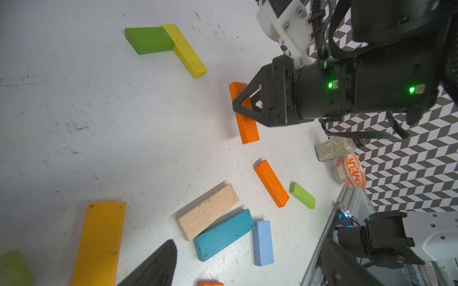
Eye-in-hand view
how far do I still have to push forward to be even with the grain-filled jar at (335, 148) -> 32.5 cm
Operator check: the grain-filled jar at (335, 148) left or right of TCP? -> right
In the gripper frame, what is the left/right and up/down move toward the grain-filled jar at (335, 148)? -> right 25.1 cm / down 9.9 cm
